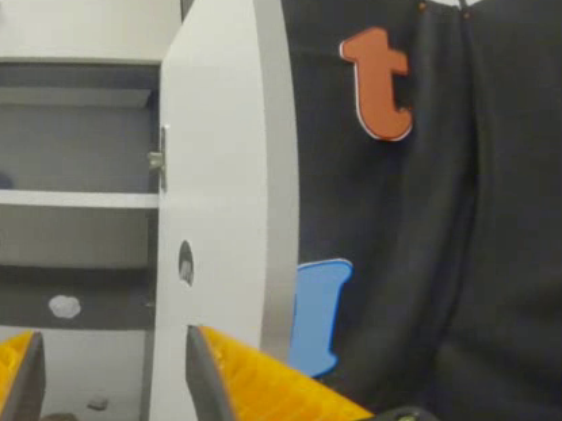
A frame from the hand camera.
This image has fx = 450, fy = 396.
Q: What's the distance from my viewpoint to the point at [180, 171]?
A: The point at [180, 171] sits about 33.0 centimetres away.
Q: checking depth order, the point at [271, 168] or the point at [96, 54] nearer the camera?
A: That's the point at [271, 168].
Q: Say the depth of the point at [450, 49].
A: 98.5 centimetres.
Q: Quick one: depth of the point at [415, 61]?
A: Estimated at 94.3 centimetres.
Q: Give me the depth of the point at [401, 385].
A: The depth is 94.3 centimetres.
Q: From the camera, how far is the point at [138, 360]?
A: 65.6 centimetres or so.
